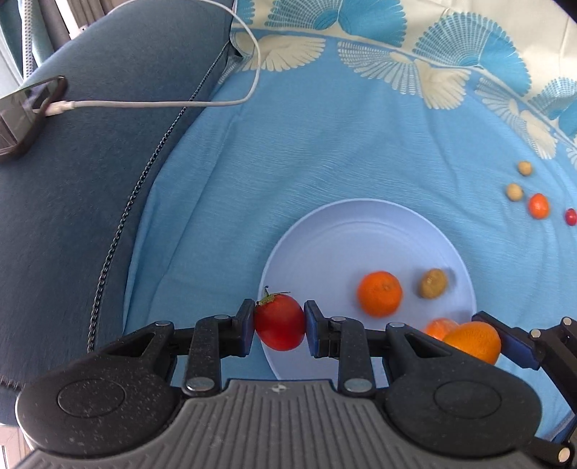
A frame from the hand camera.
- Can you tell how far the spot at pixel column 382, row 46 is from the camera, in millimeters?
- It's about 382 millimeters away.
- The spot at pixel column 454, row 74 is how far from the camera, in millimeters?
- About 345 millimeters from the camera.
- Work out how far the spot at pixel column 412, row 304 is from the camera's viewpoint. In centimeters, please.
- The depth is 21.4 centimeters.
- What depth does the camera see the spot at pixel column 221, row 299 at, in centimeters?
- Approximately 22.1 centimeters.
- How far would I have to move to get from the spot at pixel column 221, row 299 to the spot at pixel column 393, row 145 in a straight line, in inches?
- That's roughly 10.4 inches.
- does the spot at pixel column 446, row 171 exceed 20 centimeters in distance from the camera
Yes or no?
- Yes.
